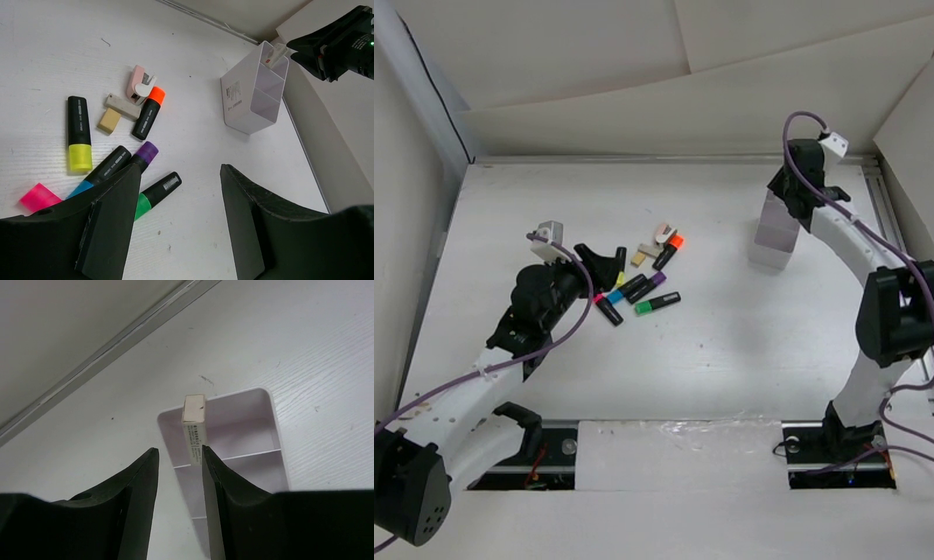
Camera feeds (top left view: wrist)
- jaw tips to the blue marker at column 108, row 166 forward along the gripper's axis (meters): 0.085
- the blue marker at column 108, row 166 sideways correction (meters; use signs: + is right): -0.100
